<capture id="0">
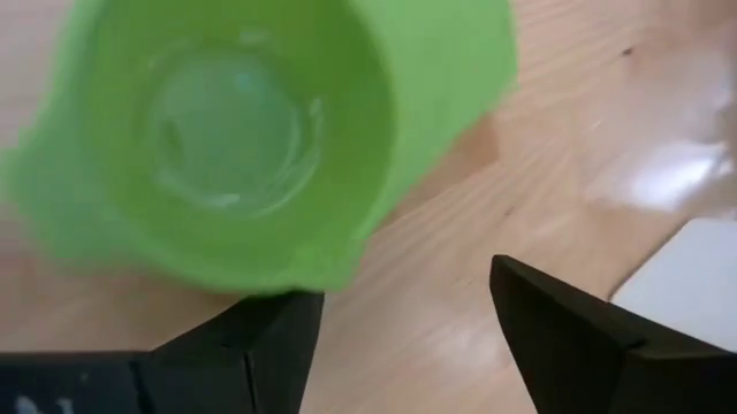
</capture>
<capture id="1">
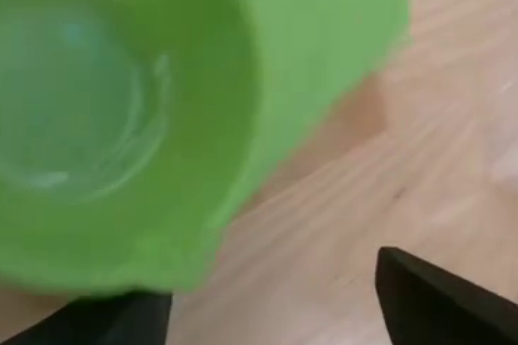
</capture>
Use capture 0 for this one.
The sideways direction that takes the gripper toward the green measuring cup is left.
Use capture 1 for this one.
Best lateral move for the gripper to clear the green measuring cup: right.
